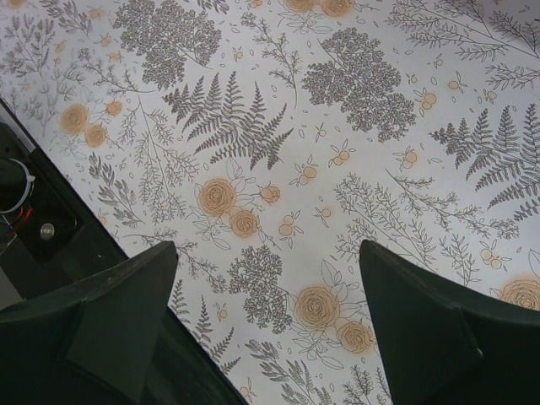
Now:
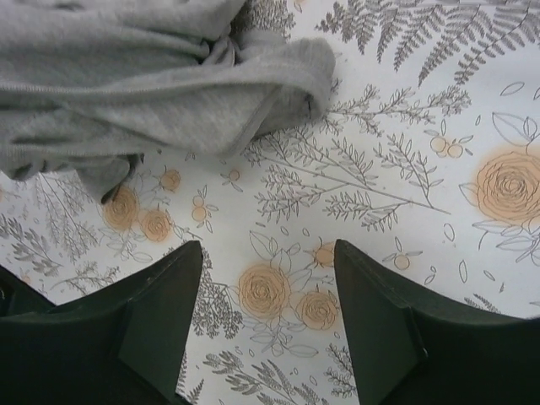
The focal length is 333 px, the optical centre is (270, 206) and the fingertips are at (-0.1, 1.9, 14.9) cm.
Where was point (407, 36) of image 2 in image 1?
[492, 171]
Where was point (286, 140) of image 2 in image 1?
[377, 204]
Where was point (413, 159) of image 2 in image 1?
[465, 258]
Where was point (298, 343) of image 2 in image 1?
[330, 356]
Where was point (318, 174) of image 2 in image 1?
[392, 239]
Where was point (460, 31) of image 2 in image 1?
[529, 185]
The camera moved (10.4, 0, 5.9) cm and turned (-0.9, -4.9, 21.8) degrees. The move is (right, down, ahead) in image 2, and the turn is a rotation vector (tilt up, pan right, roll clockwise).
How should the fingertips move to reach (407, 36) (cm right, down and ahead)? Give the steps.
Same point in image 1: (492, 171)
Lens distortion: small
Corrected for the turn = (492, 171) rotated by (0.9, 4.9, -21.8) degrees = (503, 73)
Parallax in x = 503 − 407 = 96 px
Pixels from centre = 503 − 270 = 233 px
Depth = (focal length × move right − pixels from centre × move ahead) / parallax = (333 × 10.4 − 233 × 5.9) / 96 = (3463.2 − 1374.7) / 96 = 2088.5 / 96 = 21.8 cm
Right of the camera ≈ 9.1 cm
Down from the camera ≈ -11.3 cm
From the fingertips = (right, down, depth) − fingertips = (9.1, -11.3, 21.8) − (-0.1, 1.9, 14.9) = (9.2, -13.2, 6.9) cm
Between the fingers? no
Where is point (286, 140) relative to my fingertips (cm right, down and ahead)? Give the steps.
Same point in image 1: (377, 204)
Lens distortion: small
Corrected for the turn = (377, 204) rotated by (0.9, 4.9, -21.8) degrees = (399, 152)
Parallax in x = 399 − 286 = 113 px
Pixels from centre = 399 − 270 = 129 px
Depth = (focal length × move right − pixels from centre × move ahead) / parallax = (333 × 10.4 − 129 × 5.9) / 113 = (3463.2 − 761.1) / 113 = 2702.1 / 113 = 23.9 cm
Right of the camera = (x − centre x) × depth / focal length = (286 − 270) × 23.9 / 333 = 1.1 cm
Down from the camera = (y − centre y) × depth / focal length = (140 − 206) × 23.9 / 333 = -4.7 cm
From the fingertips = (right, down, depth) − fingertips = (1.1, -4.7, 23.9) − (-0.1, 1.9, 14.9) = (1.2, -6.6, 9.0) cm
Between the fingers? no
